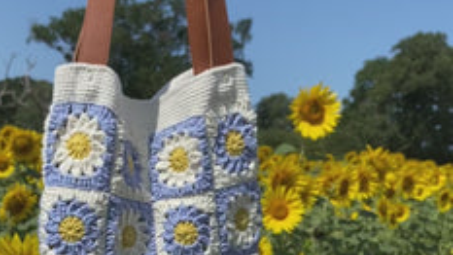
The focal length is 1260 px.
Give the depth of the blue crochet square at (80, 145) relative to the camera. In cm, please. ~111 centimeters
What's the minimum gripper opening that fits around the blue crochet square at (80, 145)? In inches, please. ~3 inches
